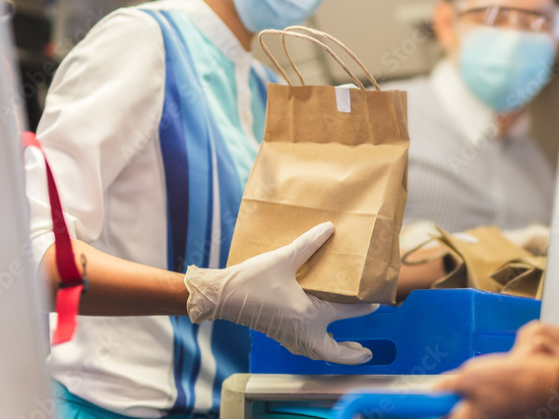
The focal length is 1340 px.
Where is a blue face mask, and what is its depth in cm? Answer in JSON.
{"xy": [506, 65], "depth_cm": 178.5}
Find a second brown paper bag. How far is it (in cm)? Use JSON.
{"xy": [331, 183], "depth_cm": 136.4}
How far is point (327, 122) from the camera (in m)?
1.383
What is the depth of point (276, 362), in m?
1.468
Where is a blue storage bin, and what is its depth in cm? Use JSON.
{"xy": [412, 334], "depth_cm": 141.8}
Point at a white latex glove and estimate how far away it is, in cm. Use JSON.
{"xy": [277, 301], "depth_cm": 134.3}
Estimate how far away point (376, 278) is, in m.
1.347
